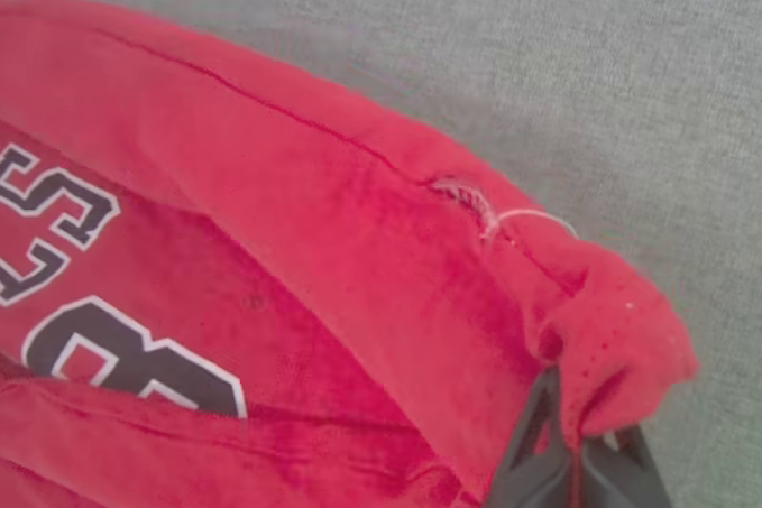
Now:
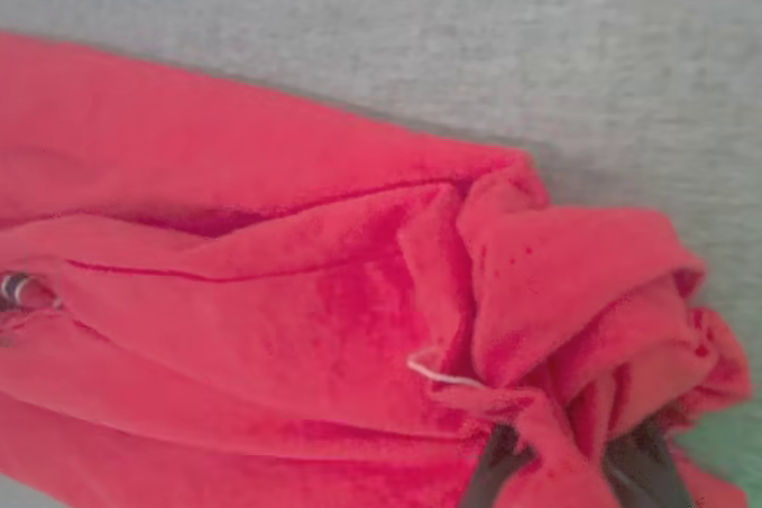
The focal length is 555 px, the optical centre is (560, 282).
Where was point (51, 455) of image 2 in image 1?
out of view
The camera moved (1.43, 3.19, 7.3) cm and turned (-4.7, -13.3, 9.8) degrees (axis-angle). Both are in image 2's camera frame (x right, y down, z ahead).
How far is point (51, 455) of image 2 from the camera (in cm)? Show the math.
In image 1: out of view, so can't triangulate
Estimated depth ≈ 16.6 cm
